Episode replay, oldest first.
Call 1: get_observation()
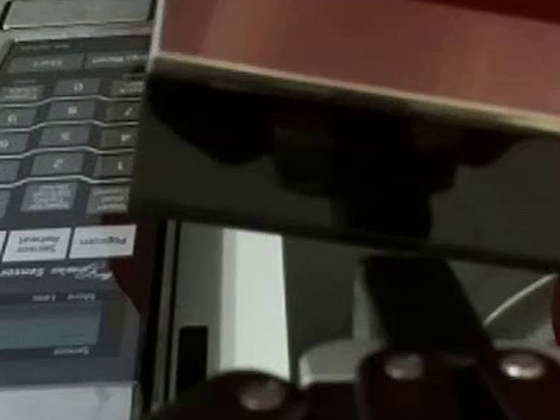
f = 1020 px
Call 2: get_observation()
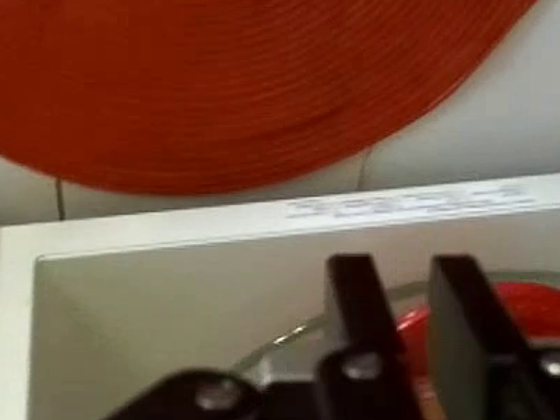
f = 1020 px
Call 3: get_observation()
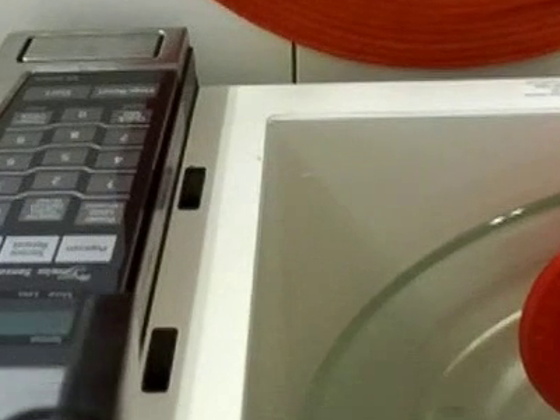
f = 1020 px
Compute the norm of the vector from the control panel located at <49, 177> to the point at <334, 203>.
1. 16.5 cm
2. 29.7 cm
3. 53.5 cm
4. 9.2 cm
1
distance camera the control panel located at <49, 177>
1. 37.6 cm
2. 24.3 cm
1
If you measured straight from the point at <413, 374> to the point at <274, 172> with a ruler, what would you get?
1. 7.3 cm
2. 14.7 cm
2
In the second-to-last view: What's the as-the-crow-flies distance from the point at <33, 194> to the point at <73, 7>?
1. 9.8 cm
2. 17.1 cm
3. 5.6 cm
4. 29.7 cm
1
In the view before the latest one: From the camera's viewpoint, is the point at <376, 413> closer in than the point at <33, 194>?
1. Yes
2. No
1
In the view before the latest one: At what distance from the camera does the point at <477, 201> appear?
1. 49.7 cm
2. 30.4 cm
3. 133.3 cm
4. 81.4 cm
1
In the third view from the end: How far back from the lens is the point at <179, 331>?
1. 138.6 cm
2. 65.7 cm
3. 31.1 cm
3
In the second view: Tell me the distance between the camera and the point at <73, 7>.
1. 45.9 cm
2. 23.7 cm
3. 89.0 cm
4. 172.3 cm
1
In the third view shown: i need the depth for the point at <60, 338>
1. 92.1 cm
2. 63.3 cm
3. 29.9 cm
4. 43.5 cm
3
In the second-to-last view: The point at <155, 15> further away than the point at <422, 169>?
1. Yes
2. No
2
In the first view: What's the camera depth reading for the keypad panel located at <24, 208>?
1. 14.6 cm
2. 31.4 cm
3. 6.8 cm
2
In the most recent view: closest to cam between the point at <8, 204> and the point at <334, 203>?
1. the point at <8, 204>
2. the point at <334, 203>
1
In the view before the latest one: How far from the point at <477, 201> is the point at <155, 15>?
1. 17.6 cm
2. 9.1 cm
1
